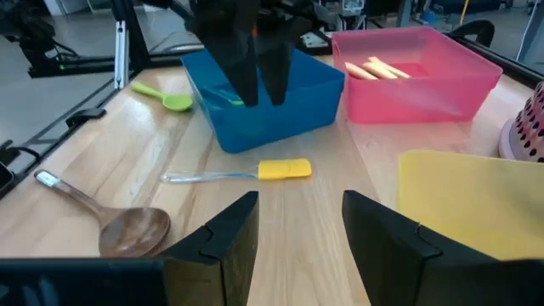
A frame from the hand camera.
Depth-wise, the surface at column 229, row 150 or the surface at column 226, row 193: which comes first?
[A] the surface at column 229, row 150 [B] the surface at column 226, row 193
B
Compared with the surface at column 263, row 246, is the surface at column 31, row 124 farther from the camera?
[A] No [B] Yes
B
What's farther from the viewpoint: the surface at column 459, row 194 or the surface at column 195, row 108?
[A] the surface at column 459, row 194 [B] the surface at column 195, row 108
B
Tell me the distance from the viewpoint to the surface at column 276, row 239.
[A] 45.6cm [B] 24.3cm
B
